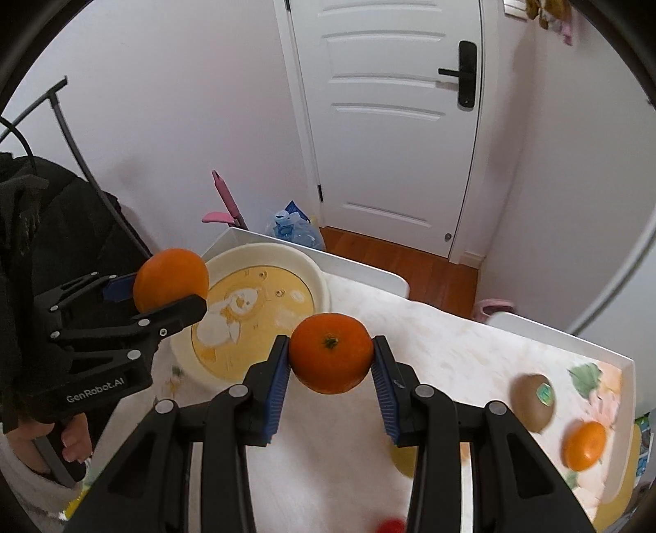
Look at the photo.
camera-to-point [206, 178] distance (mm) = 731
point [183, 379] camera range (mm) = 237
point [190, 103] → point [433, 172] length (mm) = 969
